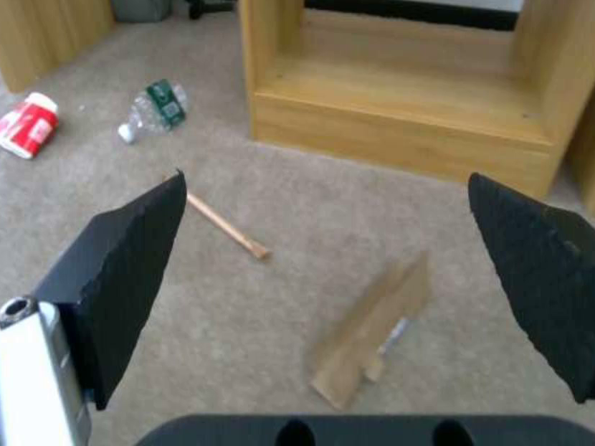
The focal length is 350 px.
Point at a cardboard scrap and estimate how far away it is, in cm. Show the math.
Position in the image: (371, 335)
Edges: (314, 390), (430, 272)
Apparent span = sqrt((430 - 314)**2 + (390 - 272)**2) = 165 px
Actual span ~ 21.3 cm
Depth = focal length * actual span / apparent span = 350 * 21.3 / 165 = 45.2 cm
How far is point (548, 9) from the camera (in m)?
0.670
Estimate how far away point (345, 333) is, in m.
0.471
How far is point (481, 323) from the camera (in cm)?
48.7
